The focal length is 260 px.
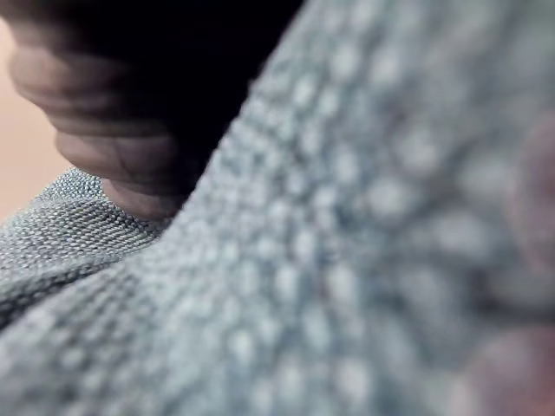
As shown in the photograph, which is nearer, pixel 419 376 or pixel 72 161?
pixel 419 376

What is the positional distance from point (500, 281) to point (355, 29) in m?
0.030

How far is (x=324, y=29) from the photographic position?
32 millimetres

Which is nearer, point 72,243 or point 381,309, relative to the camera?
point 381,309

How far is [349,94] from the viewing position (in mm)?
31

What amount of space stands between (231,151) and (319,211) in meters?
0.017

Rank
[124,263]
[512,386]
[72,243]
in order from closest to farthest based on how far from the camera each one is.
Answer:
[512,386] → [124,263] → [72,243]

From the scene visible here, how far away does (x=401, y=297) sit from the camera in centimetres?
3.2

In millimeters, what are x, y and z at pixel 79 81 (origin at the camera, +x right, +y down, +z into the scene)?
(-34, -25, 47)

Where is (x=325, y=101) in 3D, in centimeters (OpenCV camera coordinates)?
(0.7, -1.5, 3.3)

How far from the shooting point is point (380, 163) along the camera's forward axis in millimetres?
31

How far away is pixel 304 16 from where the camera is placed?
0.034 metres

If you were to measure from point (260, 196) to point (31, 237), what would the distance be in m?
0.071

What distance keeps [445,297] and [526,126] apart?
0.029m

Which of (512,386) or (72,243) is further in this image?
(72,243)

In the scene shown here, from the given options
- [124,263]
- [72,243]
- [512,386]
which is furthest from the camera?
[72,243]

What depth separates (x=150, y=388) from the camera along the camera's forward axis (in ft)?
0.105

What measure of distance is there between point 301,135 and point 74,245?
0.069 meters

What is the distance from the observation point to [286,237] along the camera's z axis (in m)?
0.035

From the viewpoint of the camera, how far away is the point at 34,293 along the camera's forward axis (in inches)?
1.95

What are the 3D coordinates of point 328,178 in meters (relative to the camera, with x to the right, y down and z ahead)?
(0.008, -0.005, 0.037)

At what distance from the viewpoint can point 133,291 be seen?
42mm

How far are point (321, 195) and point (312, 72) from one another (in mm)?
16
